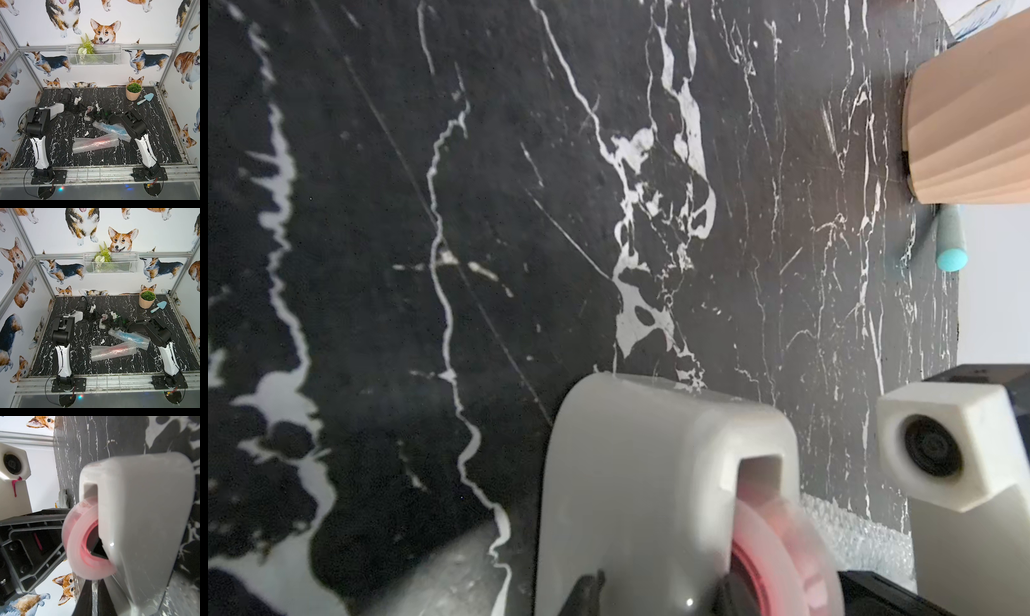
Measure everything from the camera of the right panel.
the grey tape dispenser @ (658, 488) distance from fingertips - 2.6 cm
